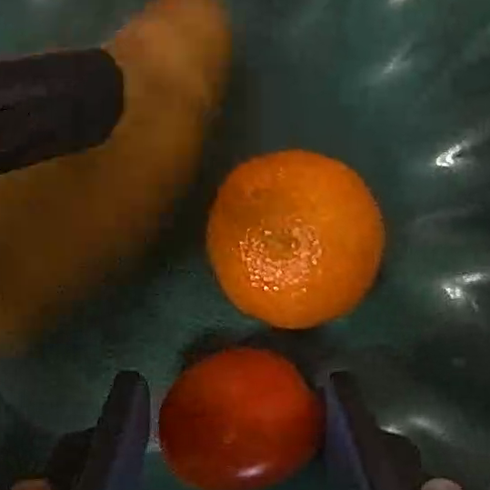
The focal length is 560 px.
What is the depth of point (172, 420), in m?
0.114
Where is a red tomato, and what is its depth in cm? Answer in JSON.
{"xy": [239, 422], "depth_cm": 10.8}
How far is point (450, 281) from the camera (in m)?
0.126
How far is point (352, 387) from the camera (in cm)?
11.0
